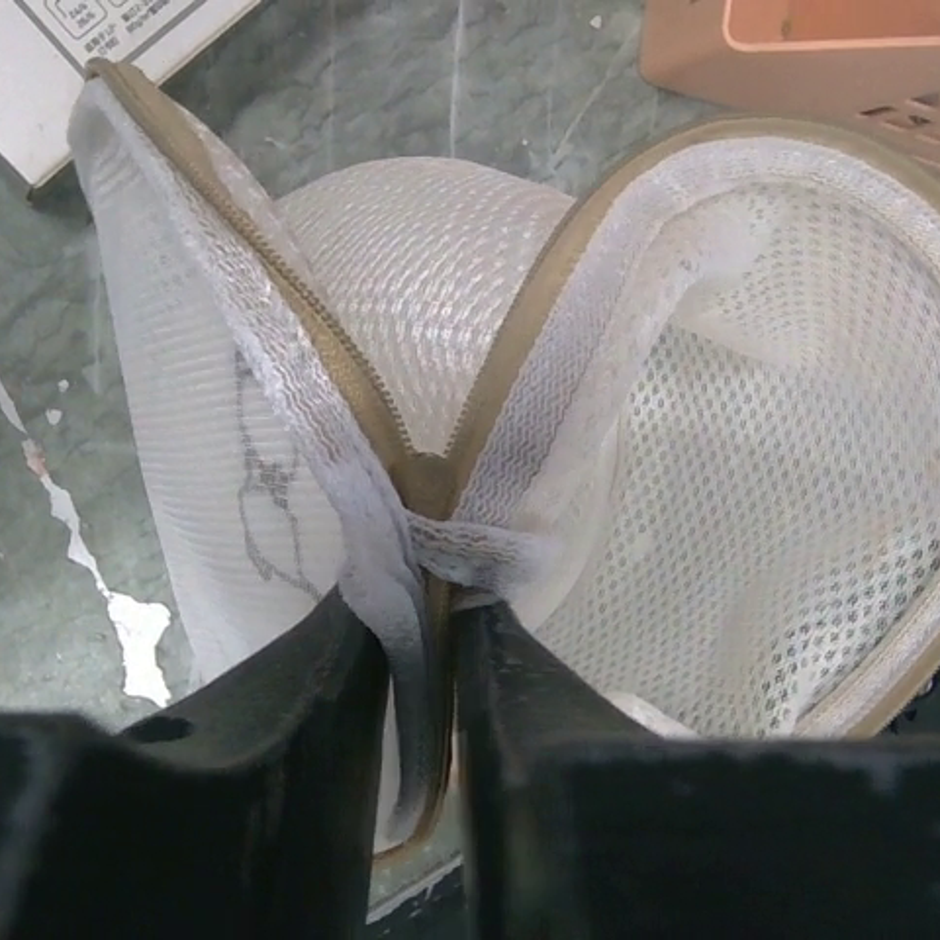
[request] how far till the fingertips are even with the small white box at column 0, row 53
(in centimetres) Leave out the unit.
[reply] 10
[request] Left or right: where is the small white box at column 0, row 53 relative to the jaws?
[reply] left
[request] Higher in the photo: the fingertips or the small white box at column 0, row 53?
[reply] the small white box at column 0, row 53
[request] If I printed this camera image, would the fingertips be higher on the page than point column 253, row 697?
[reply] yes
